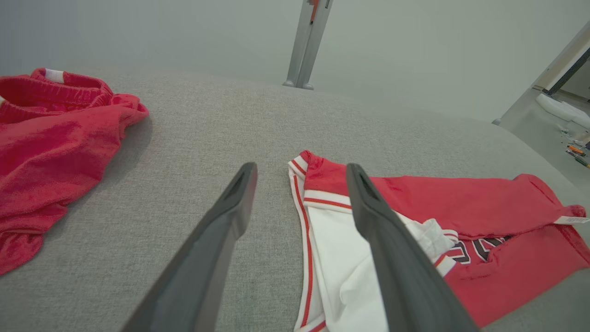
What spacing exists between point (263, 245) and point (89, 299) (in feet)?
0.429

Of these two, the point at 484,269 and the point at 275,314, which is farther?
the point at 484,269

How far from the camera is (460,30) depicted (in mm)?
703

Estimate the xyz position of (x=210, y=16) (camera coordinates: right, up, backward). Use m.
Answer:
(-0.219, 0.377, -0.586)

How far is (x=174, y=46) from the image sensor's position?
0.624 metres

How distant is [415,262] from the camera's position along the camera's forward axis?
6.1 centimetres

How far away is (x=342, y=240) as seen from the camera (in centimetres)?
21.3

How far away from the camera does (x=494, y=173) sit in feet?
1.247

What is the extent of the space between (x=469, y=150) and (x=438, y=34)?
19.48 inches

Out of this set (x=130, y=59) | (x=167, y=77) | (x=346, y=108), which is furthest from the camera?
(x=130, y=59)

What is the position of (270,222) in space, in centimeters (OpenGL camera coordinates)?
(-2.3, -6.2, -22.0)

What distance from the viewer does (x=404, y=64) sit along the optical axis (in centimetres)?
76.4

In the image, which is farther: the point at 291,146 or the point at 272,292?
the point at 291,146

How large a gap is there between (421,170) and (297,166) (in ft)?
0.654

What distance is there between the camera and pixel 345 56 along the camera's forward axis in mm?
720

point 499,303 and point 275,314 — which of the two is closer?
point 275,314

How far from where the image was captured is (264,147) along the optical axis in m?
0.287

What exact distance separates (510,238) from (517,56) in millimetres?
903

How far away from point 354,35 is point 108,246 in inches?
29.36

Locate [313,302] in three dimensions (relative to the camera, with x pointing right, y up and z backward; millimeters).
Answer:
(16, -119, -185)

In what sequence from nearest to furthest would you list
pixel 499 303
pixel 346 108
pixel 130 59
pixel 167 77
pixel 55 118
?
pixel 55 118
pixel 499 303
pixel 167 77
pixel 346 108
pixel 130 59

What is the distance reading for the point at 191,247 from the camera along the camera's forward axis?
65 mm

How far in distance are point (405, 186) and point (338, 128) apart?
13.5 cm
